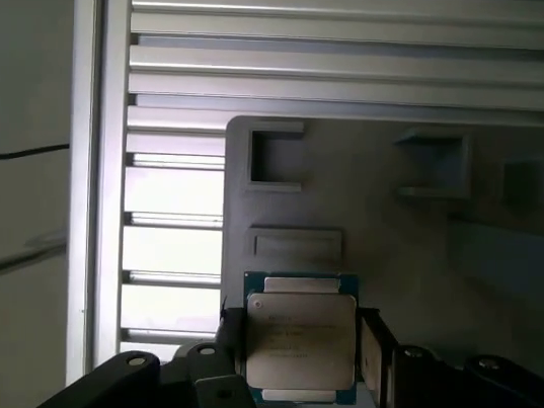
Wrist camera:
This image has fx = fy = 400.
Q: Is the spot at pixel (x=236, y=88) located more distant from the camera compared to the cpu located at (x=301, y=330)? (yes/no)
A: Yes.
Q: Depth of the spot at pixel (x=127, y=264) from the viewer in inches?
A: 10.6 in.
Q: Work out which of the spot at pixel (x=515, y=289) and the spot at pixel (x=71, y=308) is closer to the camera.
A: The spot at pixel (x=515, y=289).
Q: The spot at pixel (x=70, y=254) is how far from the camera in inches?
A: 10.5 in.
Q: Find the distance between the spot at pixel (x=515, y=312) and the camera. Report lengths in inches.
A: 10.3 in.
